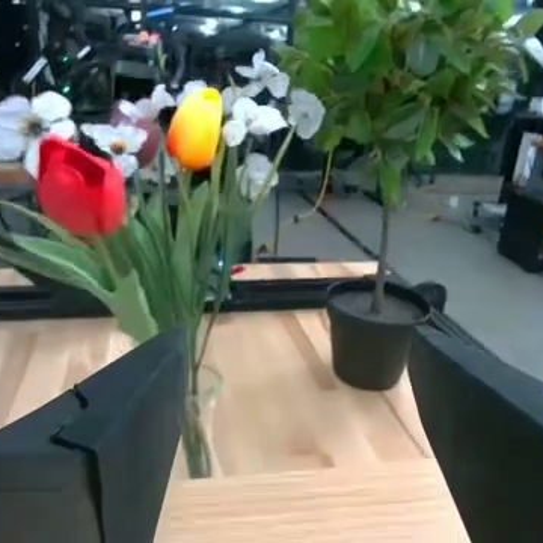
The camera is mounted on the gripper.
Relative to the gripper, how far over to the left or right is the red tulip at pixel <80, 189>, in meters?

left by 0.094 m

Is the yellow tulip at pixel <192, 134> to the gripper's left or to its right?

left

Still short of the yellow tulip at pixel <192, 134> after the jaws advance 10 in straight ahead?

no

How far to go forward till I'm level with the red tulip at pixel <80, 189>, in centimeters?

approx. 12.3 cm

